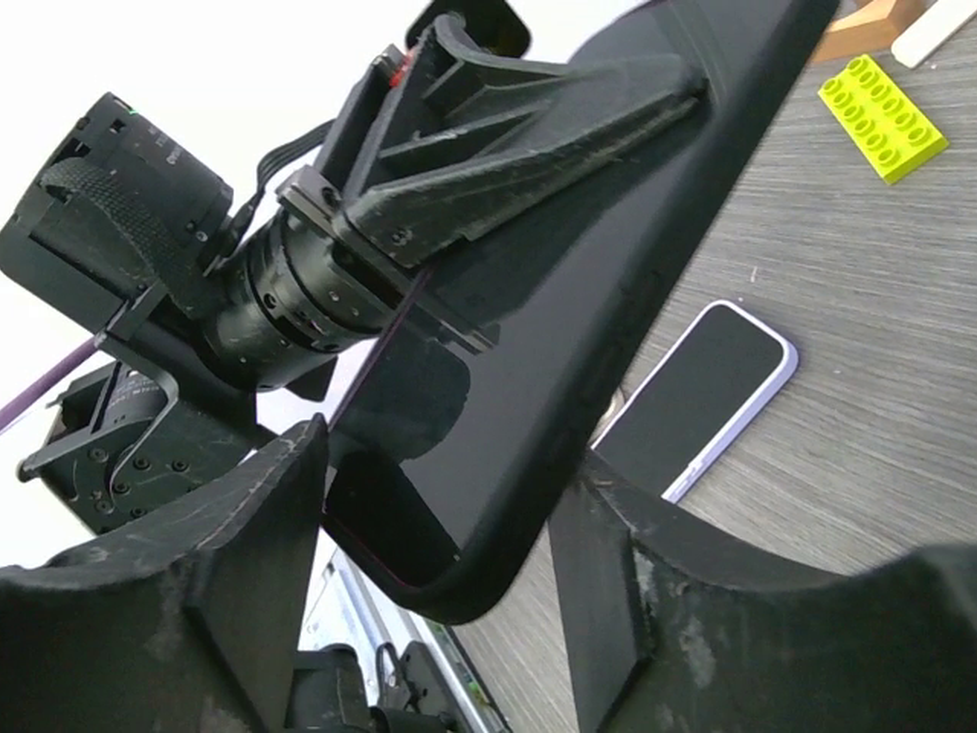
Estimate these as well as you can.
- How far is the phone at column 725, row 367 displaced sideways from the gripper fingers in centimeters? Tell me briefly.
- I'd say 17.0 cm right.
- Must the end effector translate rightward to align with the white bar at column 924, row 31?
- Yes
- Advance the TCP 60 cm along its approach direction: would it remain short of the white bar at column 924, row 31?
- No
